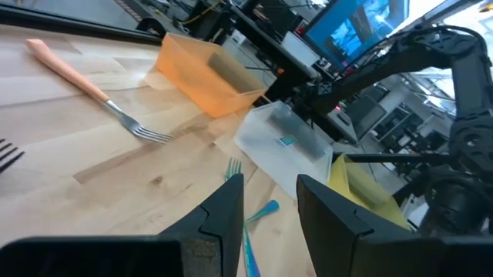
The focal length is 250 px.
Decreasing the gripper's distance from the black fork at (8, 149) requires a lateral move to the left.
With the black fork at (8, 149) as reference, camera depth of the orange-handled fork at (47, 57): farther.
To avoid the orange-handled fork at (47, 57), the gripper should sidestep right.
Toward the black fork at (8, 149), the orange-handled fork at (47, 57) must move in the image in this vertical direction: down.
